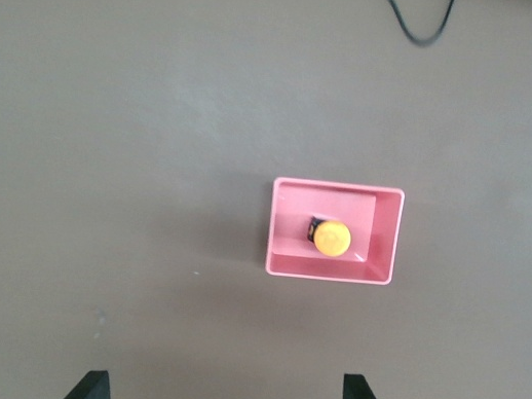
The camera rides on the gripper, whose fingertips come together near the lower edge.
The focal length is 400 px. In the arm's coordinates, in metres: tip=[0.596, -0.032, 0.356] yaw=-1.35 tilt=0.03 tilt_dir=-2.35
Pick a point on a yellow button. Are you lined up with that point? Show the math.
Yellow button: at (332, 238)
Where the gripper would land: (240, 246)
Offset right in the picture ≈ 0.100 m
Offset up in the picture ≈ 0.022 m
Picture right, in the arm's axes = (cos(yaw), sin(yaw)) = (cos(-1.35), sin(-1.35)) = (0.219, -0.976)
Picture up, in the arm's axes = (-sin(yaw), cos(yaw)) = (0.976, 0.219)
Move = offset right × picture right + offset up × picture up = 0.100 × (0.219, -0.976) + 0.022 × (0.976, 0.219) = (0.043, -0.093) m
Goal = tip + move = (0.596, -0.032) + (0.043, -0.093) = (0.639, -0.125) m
Distance to move = √(0.043² + (-0.093)²) = 0.102 m
Lined up (within 0.02 m)? 0.102 ≥ 0.02, so no
